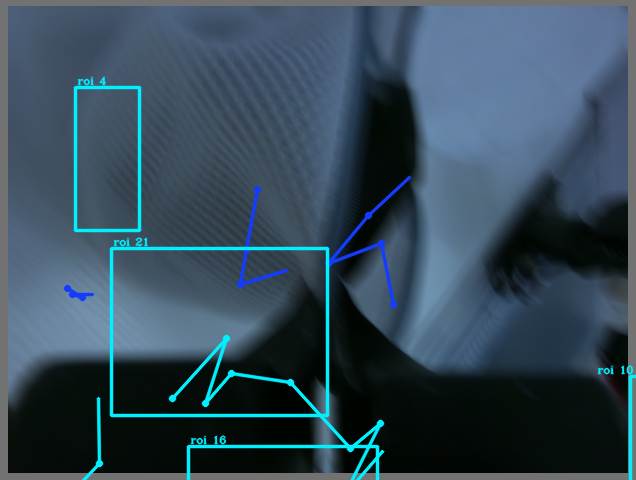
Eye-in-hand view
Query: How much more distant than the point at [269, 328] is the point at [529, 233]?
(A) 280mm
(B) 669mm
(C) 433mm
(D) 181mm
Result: (C)
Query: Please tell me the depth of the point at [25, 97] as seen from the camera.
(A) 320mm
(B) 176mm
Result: (B)
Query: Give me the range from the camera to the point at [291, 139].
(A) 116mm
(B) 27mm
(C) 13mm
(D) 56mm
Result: (A)
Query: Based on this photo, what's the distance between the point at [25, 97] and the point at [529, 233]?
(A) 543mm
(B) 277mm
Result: (A)
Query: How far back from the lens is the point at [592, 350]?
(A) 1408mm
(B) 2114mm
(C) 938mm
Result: (C)
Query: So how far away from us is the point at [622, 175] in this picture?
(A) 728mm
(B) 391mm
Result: (A)
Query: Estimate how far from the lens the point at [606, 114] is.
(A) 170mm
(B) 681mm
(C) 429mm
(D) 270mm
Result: (B)
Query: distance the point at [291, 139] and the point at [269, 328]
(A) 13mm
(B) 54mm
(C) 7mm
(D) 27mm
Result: (B)
